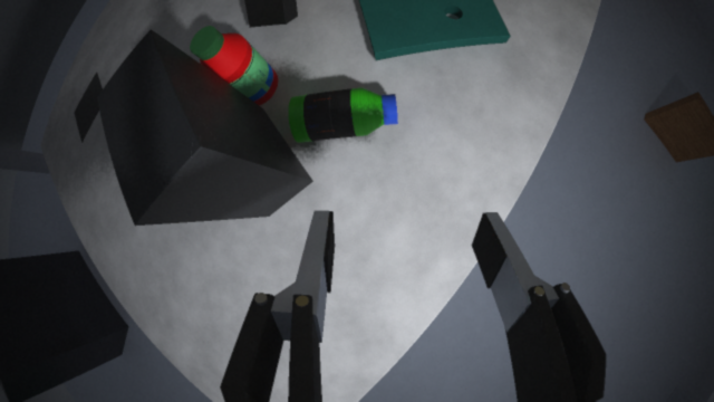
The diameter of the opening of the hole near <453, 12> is 0.022 meters.
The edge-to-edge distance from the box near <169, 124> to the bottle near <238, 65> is 0.006 meters.
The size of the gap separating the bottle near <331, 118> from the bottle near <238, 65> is 0.042 meters.
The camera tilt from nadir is 8 deg.
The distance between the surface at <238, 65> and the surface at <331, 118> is 0.103 meters.
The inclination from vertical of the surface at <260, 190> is 0 deg.
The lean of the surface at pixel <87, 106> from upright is 90 deg.
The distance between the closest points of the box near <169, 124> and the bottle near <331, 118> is 0.013 meters.
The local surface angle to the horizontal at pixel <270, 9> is 52 deg.
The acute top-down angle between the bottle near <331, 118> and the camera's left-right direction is 3 deg.
